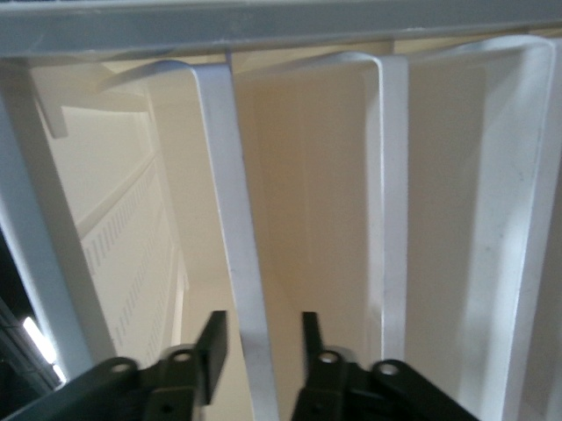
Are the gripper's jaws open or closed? The gripper's jaws are open.
ok so the spot at (80, 202) and the spot at (49, 23), which one is further away from the camera in this shot The spot at (80, 202)
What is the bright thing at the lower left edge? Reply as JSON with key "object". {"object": "light"}
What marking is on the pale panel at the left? It has rows of short, narrow slots or ridges.
